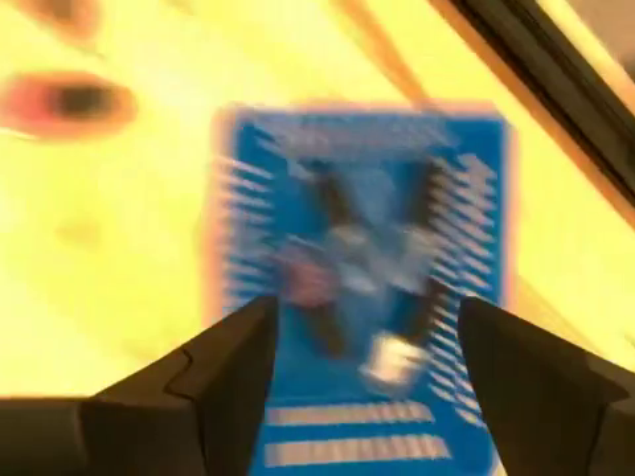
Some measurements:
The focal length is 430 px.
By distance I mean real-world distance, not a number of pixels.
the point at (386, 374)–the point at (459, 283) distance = 0.059 metres
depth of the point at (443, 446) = 0.198 metres
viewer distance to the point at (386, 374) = 0.214 metres
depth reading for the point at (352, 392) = 0.215 metres
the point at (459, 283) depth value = 0.204 metres
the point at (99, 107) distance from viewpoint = 0.216 metres
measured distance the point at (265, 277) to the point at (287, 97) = 0.093 metres
